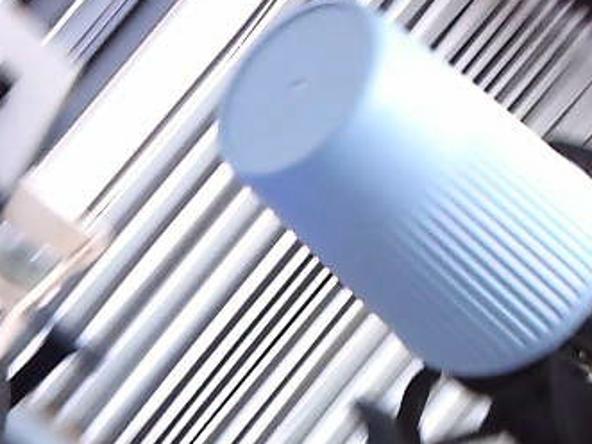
Query: Does the lifted cup at (x=419, y=208) sit on the left-hand side of the gripper in this picture? Answer yes or no.
Result: No.
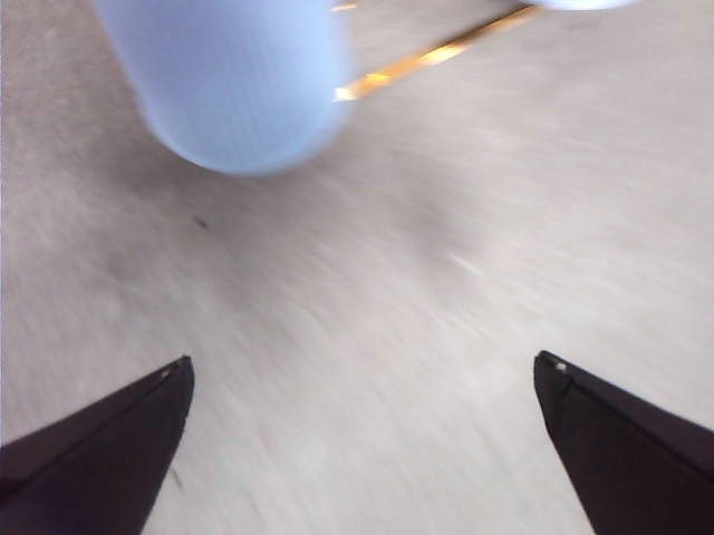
Query: Does the gold rack bar at (x=435, y=57) sit on the left-hand side of the gripper in this picture? Answer yes or no.
Result: No.
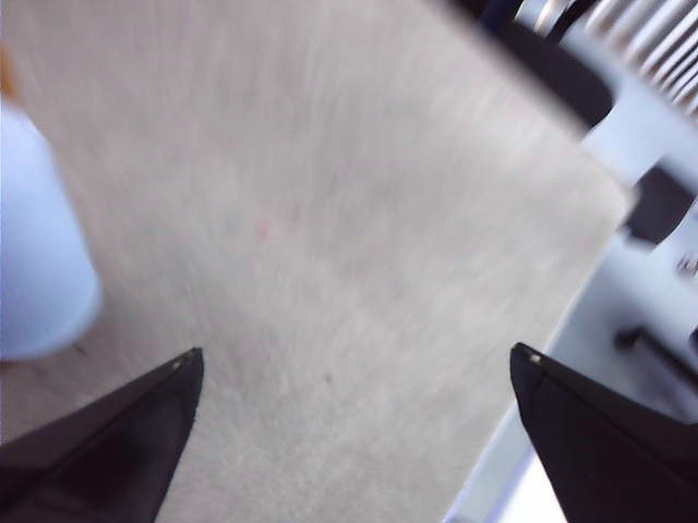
Query: Does the pale blue cup at (x=39, y=251) sit on the left-hand side of the gripper in this picture? Answer yes or no.
Result: Yes.
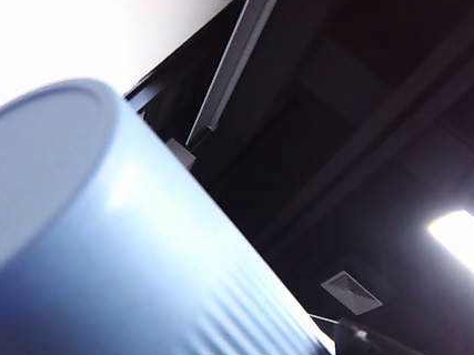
Query: Does the base-first cup at (x=81, y=324) sit on the left-hand side of the gripper in this picture? Answer yes or no.
Result: Yes.
